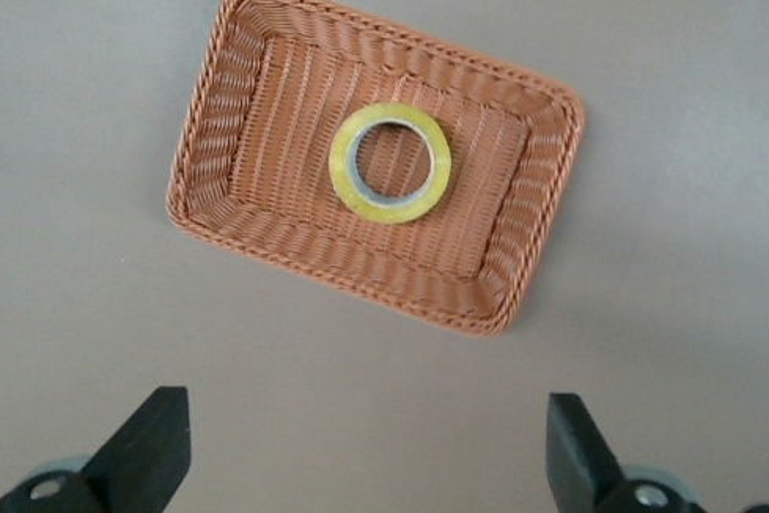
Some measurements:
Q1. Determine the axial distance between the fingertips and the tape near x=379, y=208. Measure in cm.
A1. Around 40.9 centimetres.

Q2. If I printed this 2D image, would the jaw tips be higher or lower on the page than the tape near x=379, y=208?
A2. Lower.

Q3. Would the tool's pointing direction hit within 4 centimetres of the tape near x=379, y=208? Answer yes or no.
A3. Yes.

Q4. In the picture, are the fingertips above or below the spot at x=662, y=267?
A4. Below.

